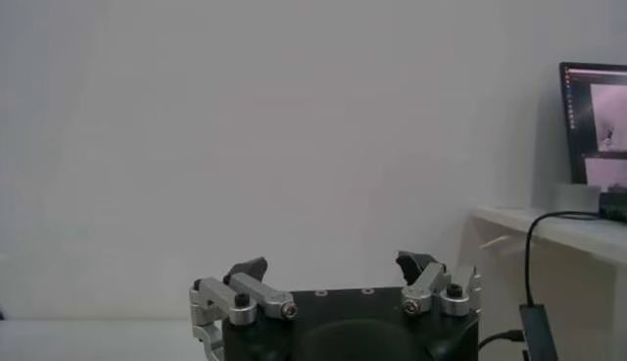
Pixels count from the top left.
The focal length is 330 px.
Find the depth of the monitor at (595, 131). 52.9 cm
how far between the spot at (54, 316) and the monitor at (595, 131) 97.0 cm
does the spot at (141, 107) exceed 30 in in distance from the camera no
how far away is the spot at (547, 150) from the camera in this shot 58.3 cm
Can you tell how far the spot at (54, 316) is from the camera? 56.3 cm
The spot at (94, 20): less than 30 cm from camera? no
